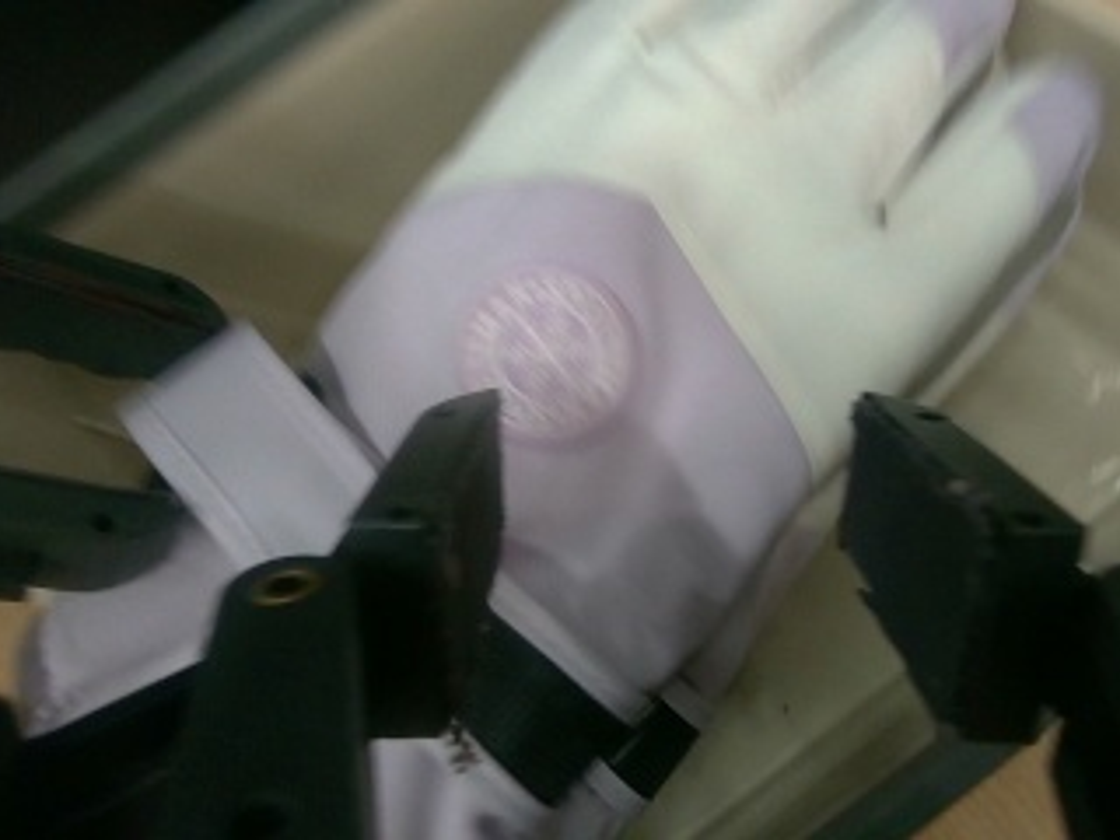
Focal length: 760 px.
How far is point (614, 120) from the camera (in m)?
0.142
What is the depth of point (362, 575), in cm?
7.3
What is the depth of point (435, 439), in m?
0.089
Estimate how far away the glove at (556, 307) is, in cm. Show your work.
Real size: about 9.0 cm
Edges: (420, 199), (800, 503)
Size in pixels = sqrt((800 - 420)^2 + (503 - 199)^2) = 487 px
Depth = focal length * real size / size in pixels = 760 * 9.0 / 487 = 14.0 cm
